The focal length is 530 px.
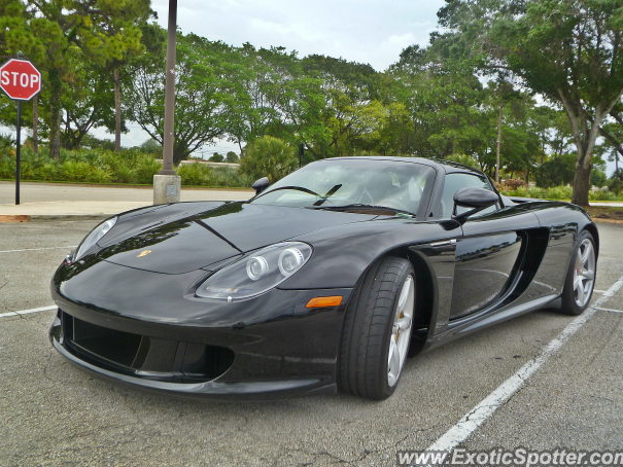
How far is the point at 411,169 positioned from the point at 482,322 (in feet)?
3.43

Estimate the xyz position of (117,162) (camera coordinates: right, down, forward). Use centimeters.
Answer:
(-871, -322, 2416)

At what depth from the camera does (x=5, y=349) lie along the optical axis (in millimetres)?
2927

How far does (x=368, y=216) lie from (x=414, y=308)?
21.1 inches

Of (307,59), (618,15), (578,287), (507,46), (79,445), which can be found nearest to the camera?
(79,445)

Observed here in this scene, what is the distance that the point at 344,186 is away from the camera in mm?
3357

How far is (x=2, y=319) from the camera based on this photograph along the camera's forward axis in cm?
349

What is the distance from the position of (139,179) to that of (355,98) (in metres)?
28.0

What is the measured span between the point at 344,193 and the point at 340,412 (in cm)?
139

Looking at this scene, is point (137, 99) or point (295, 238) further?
point (137, 99)

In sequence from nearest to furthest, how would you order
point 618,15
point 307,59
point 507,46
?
point 618,15 < point 507,46 < point 307,59

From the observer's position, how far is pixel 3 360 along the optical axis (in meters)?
2.76

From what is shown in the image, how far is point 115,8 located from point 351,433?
104 feet

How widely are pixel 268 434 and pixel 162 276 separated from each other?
788mm

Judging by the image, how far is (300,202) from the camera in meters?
3.27

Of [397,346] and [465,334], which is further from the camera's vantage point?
[465,334]

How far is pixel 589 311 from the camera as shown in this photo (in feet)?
15.0

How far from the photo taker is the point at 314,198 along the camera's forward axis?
10.8ft

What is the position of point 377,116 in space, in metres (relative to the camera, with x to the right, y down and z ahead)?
(5.66, -10.02, 45.86)

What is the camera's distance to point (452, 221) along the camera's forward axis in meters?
3.01

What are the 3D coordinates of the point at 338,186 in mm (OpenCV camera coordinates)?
(169, -296, 3375)

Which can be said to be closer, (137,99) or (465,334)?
(465,334)

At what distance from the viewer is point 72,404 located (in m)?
2.28
